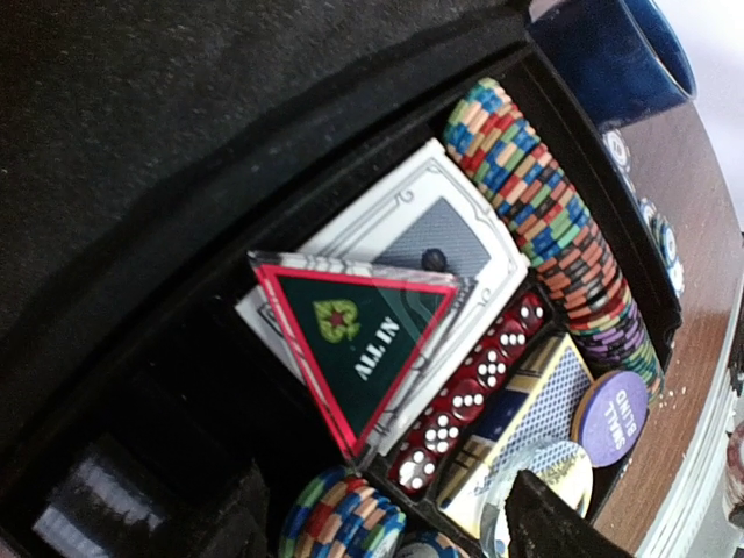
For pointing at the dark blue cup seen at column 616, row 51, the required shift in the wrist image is up.
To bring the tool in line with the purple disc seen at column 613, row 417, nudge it right.
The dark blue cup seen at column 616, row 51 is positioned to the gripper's right.
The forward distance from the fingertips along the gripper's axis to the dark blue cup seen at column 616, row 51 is 11.7 cm.
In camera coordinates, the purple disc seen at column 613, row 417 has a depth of 15.0 cm.
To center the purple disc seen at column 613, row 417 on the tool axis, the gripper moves 10.3 cm right and 2.8 cm down.
